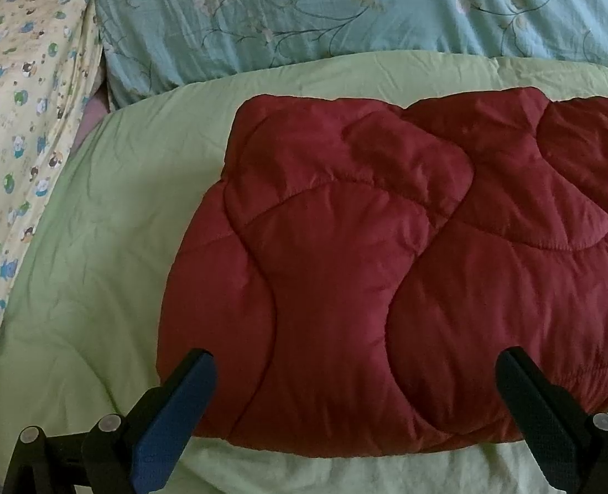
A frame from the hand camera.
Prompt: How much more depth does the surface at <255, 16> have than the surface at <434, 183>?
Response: Around 28.5 cm

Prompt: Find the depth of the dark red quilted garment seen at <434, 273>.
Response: Around 18.7 cm

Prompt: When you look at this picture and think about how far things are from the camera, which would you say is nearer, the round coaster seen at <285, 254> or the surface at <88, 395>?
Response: Not found

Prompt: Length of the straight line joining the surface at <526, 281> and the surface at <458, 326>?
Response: Around 4.7 cm

